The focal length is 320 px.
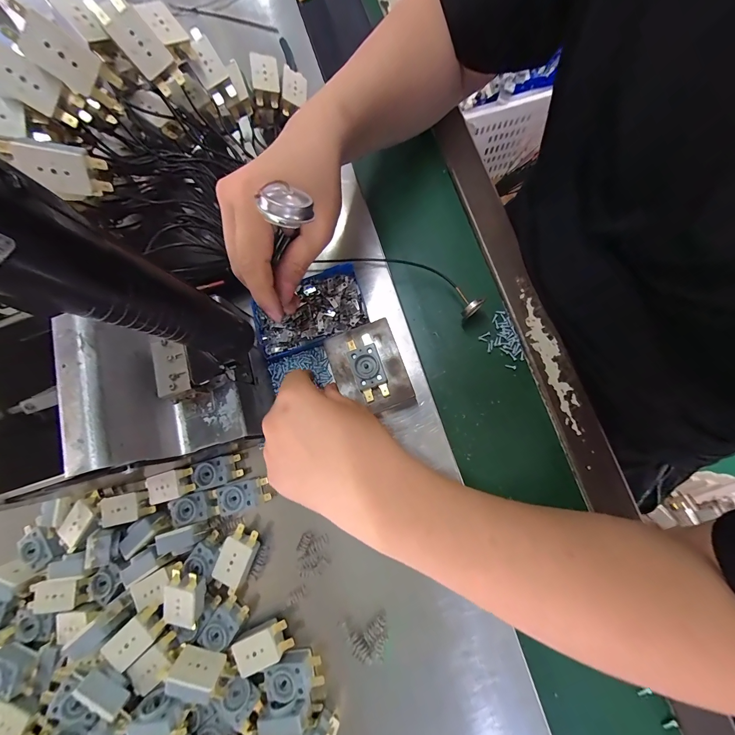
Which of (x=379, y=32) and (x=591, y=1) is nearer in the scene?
(x=591, y=1)

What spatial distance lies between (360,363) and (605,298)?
210mm

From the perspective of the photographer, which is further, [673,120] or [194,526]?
[194,526]

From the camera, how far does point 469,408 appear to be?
1.054 ft

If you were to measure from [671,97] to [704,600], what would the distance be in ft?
0.955

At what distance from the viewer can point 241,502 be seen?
0.978ft

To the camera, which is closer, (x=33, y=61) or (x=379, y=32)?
(x=33, y=61)

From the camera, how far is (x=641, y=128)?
21.3 cm

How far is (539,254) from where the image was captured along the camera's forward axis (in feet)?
0.982

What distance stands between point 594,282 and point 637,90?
0.124 metres

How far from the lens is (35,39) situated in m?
0.203

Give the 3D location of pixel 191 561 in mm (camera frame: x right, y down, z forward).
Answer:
(-161, 177, 294)

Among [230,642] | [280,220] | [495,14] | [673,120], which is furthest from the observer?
[230,642]

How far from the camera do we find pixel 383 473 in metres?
0.194

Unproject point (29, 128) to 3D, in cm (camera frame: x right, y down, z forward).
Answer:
(-24.5, -17.3, 23.3)

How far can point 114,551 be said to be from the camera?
0.301 metres

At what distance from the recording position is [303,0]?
0.429 meters

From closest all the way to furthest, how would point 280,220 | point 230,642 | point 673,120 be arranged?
point 280,220, point 673,120, point 230,642

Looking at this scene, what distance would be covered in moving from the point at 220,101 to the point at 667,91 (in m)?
0.367

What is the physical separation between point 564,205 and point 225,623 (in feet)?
1.520

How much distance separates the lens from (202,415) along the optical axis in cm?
25.1

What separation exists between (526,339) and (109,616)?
457 millimetres

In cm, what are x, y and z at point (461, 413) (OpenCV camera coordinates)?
(9.3, 4.6, 32.1)
